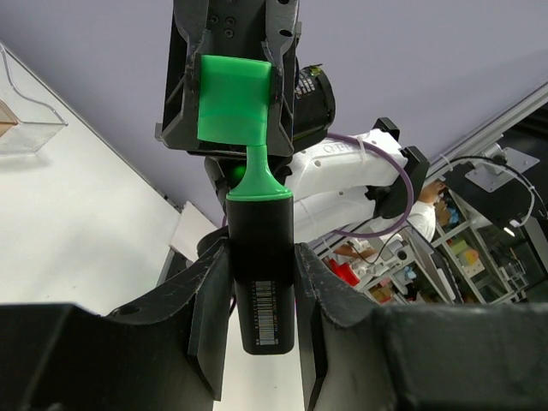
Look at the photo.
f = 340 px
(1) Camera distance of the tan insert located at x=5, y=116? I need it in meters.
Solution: 0.367m.
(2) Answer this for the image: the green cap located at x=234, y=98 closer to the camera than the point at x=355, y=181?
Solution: Yes.
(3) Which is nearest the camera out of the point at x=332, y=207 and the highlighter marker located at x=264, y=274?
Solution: The highlighter marker located at x=264, y=274.
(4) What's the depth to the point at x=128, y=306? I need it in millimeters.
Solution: 76mm.
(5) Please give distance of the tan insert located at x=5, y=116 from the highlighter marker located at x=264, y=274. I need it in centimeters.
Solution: 39.4cm.
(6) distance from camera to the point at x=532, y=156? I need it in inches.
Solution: 27.8in.
